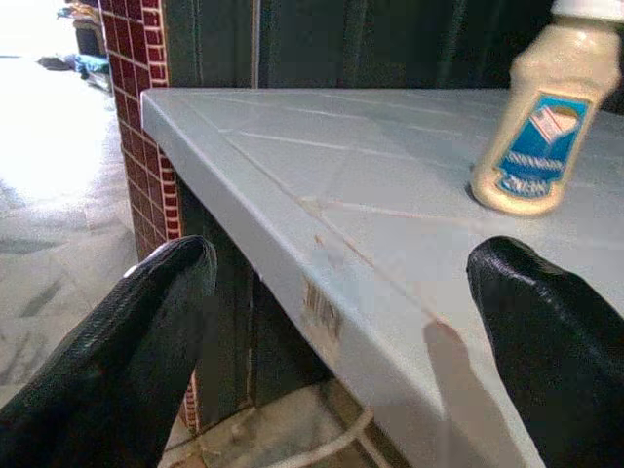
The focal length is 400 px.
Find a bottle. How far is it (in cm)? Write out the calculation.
Location: (566, 72)
Endpoints: (511, 82), (591, 121)
Apparent span = √((591 − 511)² + (121 − 82)²) = 89 px
Real span ≈ 5.0 cm
Distance from the camera = focal length × real span ÷ apparent span = 400 × 5.0 ÷ 89 = 22.5 cm
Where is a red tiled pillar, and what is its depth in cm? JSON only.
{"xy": [133, 21], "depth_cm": 46.4}
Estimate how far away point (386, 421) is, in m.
0.150
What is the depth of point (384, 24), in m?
0.592
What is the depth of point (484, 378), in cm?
13.8
